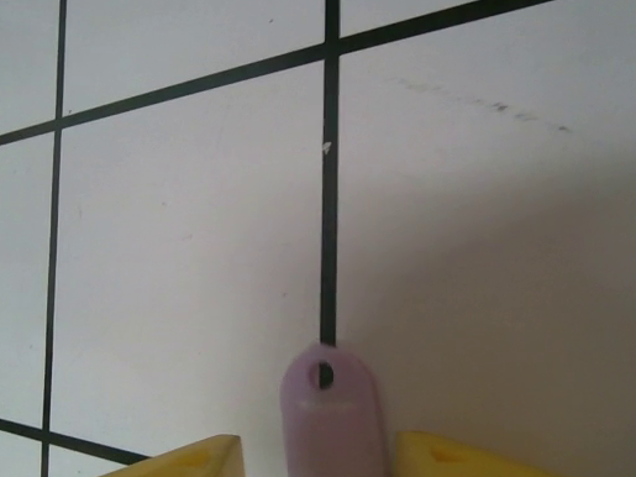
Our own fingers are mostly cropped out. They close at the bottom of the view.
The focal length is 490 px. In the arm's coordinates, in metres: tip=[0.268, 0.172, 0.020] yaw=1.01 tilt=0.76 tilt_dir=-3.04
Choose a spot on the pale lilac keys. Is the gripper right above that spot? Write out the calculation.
Pale lilac keys: pixel (330, 415)
Going straight down, the gripper lands at: (337, 449)
Gap right in the picture: about -0.002 m
Gap up in the picture: about 0.007 m
Picture right, in the arm's axes = (cos(yaw), sin(yaw)) = (cos(1.01), sin(1.01)) = (0.532, 0.847)
Picture up, in the arm's axes = (-sin(yaw), cos(yaw)) = (-0.847, 0.532)
Move = gap right * picture right + gap up * picture up = -0.002 * (0.532, 0.847) + 0.007 * (-0.847, 0.532) = (-0.007, 0.002) m
Goal = tip + move = (0.268, 0.172) + (-0.007, 0.002) = (0.261, 0.174) m
Length of the move = sqrt((-0.007)^2 + 0.002^2) = 0.007 m
Lined up (within 0.02 m)? 0.007 < 0.02, so yes
